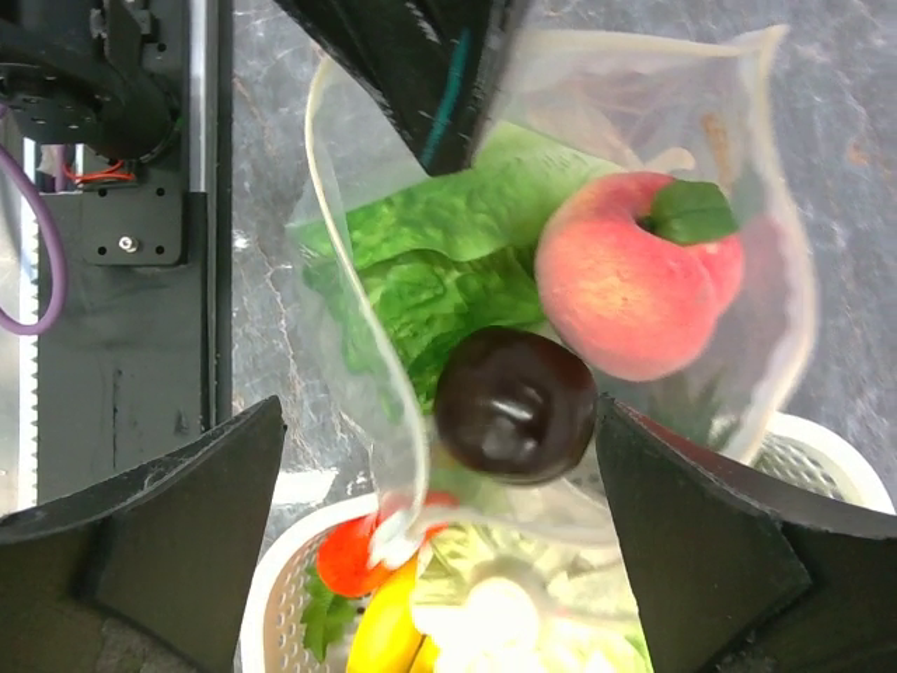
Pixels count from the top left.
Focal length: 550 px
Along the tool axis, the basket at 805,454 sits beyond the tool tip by 6.5 centimetres.
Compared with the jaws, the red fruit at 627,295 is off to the right.
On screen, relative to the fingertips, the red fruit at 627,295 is higher.
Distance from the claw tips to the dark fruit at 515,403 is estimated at 5.3 centimetres.
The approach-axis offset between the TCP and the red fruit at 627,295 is 4.3 centimetres.
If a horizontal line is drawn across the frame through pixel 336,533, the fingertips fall above it.
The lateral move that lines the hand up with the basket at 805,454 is 20.4 centimetres to the right.
